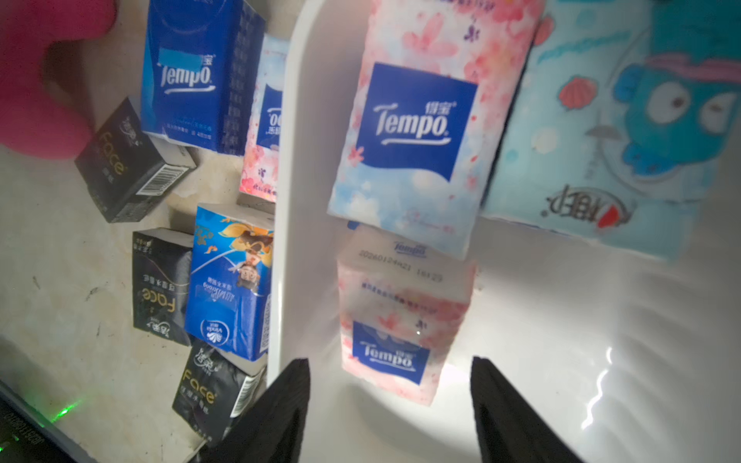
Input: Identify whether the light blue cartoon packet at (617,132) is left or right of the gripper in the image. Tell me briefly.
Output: The answer is right.
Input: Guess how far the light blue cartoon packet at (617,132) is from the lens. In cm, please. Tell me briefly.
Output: I'd estimate 6.9 cm.
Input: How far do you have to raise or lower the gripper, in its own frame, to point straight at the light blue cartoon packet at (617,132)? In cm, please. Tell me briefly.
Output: Shift 7.8 cm up to line up.
